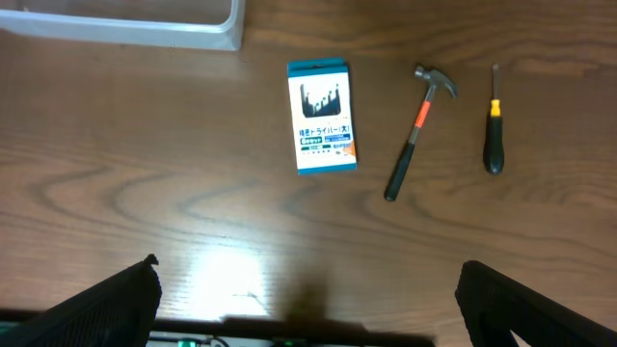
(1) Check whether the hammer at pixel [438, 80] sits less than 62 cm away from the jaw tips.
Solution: yep
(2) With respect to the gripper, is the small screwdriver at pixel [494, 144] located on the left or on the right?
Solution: right
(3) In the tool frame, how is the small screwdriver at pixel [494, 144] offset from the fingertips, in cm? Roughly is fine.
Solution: right: 25 cm / down: 7 cm / forward: 32 cm
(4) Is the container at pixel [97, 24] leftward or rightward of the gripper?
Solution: left
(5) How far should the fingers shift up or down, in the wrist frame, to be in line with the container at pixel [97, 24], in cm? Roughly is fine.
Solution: up: 8 cm
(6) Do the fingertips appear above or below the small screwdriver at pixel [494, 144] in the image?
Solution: below
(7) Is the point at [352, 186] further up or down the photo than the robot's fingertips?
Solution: up
